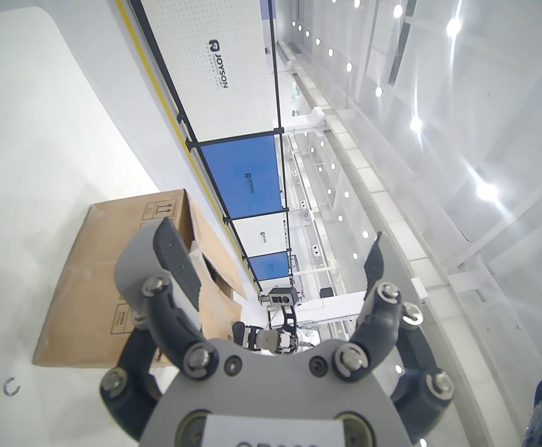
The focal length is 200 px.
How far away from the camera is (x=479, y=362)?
453.9 centimetres

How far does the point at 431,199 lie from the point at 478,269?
2.269 metres

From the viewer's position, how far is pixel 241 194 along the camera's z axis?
3.183 metres

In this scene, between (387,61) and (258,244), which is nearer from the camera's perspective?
(258,244)

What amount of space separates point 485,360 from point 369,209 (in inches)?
213.91

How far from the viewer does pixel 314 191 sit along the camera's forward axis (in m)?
8.866

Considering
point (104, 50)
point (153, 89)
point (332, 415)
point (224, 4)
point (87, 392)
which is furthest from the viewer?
point (153, 89)

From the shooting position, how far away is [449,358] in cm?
501.8

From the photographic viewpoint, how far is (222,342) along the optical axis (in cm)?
6.7

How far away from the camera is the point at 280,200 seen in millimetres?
3387

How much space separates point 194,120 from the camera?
2.216 meters

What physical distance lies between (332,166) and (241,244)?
609.2 centimetres

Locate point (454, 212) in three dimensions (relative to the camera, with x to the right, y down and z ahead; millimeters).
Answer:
(4905, -297, 5370)

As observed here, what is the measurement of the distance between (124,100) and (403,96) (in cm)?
758.1

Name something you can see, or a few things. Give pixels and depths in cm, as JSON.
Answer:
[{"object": "box", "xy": [97, 296], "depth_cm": 23.3}]

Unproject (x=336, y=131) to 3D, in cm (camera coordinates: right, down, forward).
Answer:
(255.5, -389.7, 852.6)

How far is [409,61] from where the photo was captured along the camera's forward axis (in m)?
5.530

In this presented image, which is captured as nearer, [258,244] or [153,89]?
[153,89]
